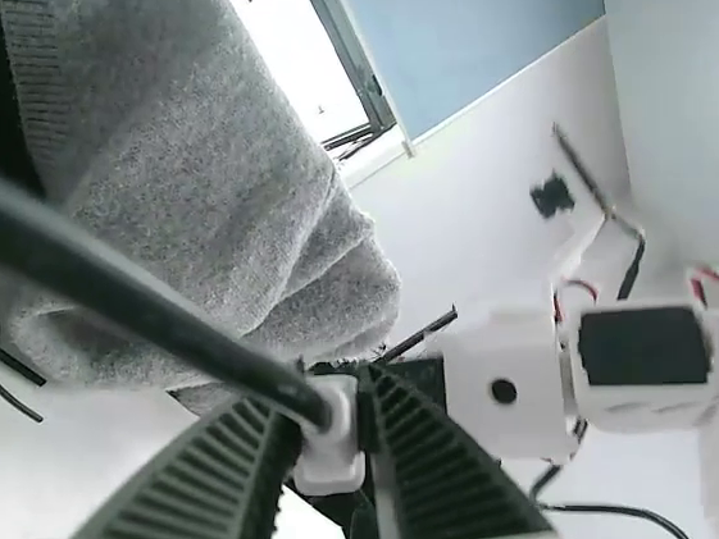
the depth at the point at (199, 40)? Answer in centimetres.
Close to 35.3 centimetres.

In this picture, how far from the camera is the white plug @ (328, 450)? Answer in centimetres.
The camera is 11.5 centimetres from the white plug @ (328, 450).

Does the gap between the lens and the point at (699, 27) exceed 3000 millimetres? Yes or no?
No.

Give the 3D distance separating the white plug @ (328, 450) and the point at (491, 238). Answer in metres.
It comes to 2.507 metres.

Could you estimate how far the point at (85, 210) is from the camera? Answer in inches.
Roughly 13.7 inches.

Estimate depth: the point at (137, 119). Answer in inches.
It's 13.8 inches away.

